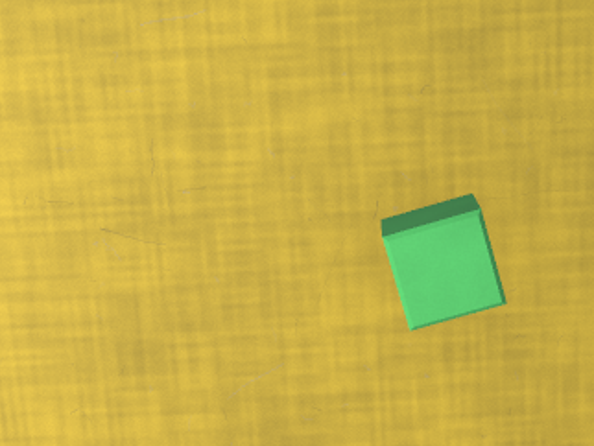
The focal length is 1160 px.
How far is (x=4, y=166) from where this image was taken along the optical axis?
353 mm

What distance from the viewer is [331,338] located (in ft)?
1.175

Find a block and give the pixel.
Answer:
[443, 262]

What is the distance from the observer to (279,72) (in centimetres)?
34.4

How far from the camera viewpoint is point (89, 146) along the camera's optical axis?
35.1 centimetres

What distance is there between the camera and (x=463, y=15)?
13.30 inches

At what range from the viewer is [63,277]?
0.359 meters

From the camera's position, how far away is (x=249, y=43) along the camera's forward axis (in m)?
0.342

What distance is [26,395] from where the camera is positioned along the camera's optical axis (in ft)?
1.204

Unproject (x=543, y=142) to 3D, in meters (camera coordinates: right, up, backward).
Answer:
(0.073, 0.024, -0.343)
